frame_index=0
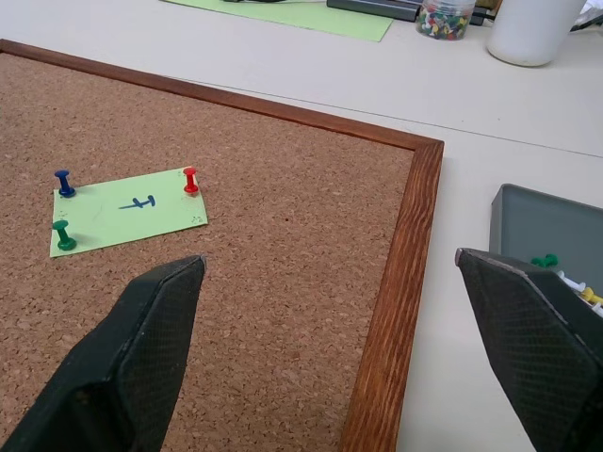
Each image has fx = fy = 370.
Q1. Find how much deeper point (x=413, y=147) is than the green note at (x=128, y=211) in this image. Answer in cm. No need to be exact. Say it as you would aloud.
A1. Six centimetres

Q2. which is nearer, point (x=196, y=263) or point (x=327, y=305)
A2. Point (x=196, y=263)

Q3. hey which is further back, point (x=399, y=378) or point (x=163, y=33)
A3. Point (x=163, y=33)

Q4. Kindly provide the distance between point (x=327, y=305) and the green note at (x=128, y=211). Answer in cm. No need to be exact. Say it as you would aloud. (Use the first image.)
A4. Eleven centimetres

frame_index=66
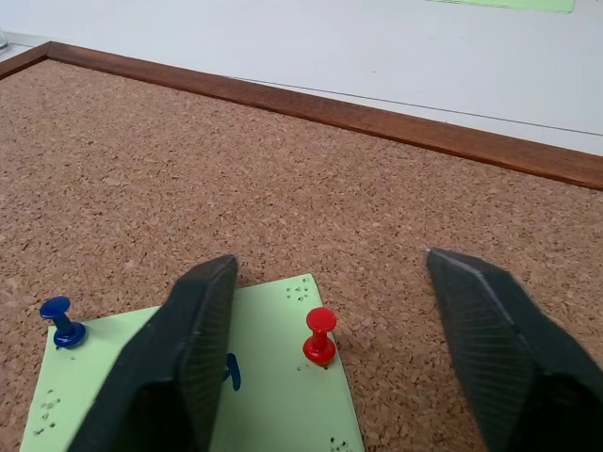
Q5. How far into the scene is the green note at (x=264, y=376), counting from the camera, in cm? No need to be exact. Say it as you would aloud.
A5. Nine centimetres

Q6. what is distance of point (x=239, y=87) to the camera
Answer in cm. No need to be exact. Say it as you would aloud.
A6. Nineteen centimetres

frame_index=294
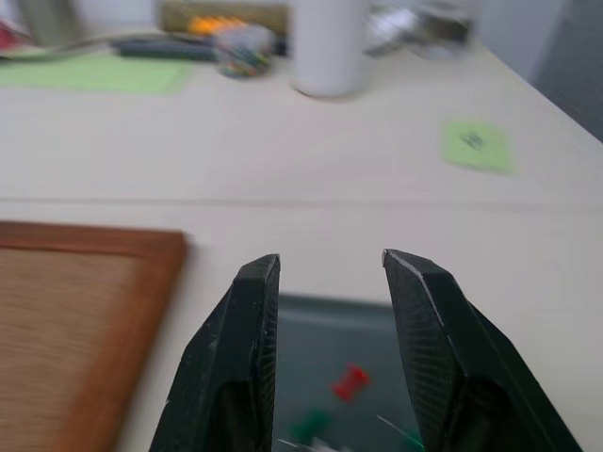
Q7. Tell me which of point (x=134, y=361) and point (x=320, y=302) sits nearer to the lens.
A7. Point (x=134, y=361)

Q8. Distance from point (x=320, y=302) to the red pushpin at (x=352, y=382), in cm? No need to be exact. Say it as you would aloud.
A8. Four centimetres

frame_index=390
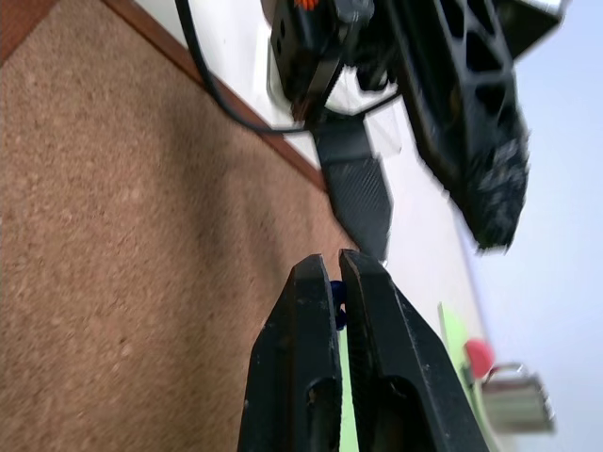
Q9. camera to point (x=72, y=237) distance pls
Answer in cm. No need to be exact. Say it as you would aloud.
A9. Thirteen centimetres

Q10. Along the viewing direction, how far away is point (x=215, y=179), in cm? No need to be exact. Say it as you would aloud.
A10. Twenty-one centimetres

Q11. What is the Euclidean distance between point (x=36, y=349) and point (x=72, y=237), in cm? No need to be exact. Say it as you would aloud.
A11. Four centimetres

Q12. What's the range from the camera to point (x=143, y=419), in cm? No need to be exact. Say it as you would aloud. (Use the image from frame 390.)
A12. Thirteen centimetres

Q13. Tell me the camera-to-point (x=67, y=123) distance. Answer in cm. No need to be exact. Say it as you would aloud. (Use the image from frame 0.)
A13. Twenty-five centimetres

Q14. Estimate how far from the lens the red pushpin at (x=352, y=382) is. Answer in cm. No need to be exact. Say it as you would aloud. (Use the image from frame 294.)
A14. Fifteen centimetres

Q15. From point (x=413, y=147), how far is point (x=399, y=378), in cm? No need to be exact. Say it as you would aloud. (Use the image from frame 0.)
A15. Sixteen centimetres

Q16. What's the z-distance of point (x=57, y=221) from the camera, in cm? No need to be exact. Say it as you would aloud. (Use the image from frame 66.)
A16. Thirteen centimetres

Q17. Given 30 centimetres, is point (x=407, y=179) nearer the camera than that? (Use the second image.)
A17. Yes

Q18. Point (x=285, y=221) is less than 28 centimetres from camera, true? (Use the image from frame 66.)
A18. Yes

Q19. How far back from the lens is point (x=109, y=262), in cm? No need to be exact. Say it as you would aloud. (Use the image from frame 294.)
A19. Eighteen centimetres

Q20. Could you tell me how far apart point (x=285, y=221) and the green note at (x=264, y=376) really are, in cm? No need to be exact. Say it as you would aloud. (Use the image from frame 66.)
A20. Five centimetres

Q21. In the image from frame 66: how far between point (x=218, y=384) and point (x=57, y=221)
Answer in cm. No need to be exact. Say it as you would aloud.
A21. Nine centimetres

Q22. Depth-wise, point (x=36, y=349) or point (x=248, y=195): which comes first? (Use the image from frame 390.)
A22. Point (x=36, y=349)

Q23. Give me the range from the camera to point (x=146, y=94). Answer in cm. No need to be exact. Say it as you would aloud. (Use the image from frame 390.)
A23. Nineteen centimetres

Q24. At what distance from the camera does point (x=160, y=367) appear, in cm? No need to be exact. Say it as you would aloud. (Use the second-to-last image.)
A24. Fifteen centimetres

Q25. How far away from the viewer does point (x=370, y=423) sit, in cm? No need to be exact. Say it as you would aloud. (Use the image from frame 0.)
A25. Thirteen centimetres

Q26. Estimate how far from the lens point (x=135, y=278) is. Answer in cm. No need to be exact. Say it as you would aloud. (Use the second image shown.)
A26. Eleven centimetres

